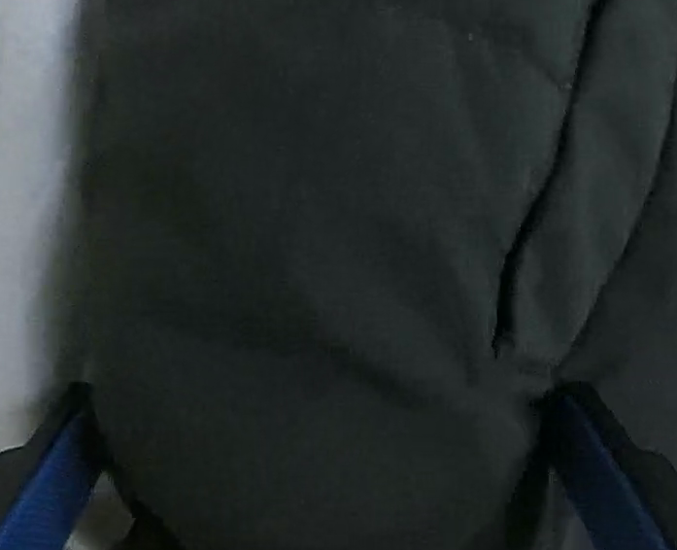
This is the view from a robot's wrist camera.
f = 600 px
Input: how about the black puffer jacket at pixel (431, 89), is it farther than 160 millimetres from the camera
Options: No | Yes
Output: No
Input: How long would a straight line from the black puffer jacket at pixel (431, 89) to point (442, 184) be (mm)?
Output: 13 millimetres
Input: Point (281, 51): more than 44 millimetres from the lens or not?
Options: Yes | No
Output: Yes
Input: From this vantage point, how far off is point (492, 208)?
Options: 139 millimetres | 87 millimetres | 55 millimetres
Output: 87 millimetres
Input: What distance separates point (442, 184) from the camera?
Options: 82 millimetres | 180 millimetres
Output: 82 millimetres
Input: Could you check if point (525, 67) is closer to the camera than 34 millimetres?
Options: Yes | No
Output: No
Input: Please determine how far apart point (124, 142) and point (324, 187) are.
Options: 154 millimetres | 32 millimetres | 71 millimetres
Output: 32 millimetres
